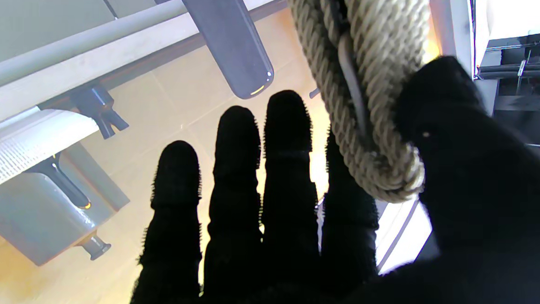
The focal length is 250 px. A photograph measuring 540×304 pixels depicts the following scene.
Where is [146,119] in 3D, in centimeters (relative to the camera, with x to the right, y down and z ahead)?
(-15.0, -4.0, 31.2)

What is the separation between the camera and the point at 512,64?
3545 mm

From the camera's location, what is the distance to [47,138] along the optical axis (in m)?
0.260

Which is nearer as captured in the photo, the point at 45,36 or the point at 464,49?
the point at 45,36

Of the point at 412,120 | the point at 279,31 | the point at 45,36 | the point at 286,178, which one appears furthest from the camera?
the point at 279,31

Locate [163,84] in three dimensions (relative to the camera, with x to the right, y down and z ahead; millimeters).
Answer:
(-133, -84, 319)

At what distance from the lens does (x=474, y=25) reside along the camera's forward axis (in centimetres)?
89.9

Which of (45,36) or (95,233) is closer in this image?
(45,36)

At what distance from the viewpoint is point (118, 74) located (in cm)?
29.1

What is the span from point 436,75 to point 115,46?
1.065 feet

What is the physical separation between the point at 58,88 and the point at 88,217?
142mm

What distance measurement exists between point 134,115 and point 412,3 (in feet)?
1.012

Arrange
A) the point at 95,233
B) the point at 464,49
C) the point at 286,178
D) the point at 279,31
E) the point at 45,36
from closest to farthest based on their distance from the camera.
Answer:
the point at 286,178 < the point at 45,36 < the point at 95,233 < the point at 279,31 < the point at 464,49

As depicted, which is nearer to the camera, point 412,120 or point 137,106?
point 412,120

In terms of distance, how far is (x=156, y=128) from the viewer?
319 millimetres

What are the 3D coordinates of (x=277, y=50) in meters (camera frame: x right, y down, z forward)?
(0.014, -0.168, 0.418)

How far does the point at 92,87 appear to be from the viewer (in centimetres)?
27.8

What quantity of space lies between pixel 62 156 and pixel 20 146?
34 millimetres

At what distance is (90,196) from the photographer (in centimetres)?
28.6

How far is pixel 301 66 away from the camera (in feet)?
1.488

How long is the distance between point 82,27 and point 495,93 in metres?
4.680

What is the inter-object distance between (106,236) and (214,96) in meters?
0.221

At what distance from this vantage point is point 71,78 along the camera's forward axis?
0.266 m
